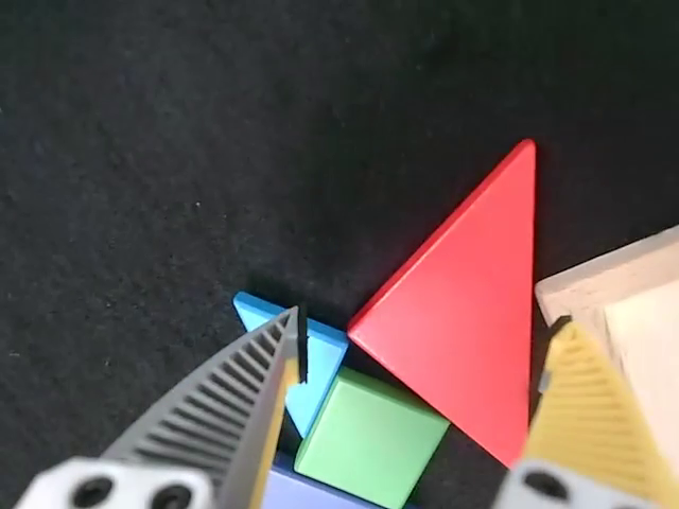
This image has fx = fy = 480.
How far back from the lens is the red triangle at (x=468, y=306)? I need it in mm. Looks like 127 millimetres.
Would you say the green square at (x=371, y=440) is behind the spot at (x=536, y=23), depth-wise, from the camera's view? Yes.
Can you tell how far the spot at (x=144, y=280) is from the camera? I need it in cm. It's roughly 14.0 centimetres from the lens.
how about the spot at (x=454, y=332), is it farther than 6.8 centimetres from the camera Yes.
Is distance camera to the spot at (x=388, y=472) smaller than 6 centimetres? No.
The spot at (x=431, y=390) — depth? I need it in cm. Estimated at 13.4 centimetres.
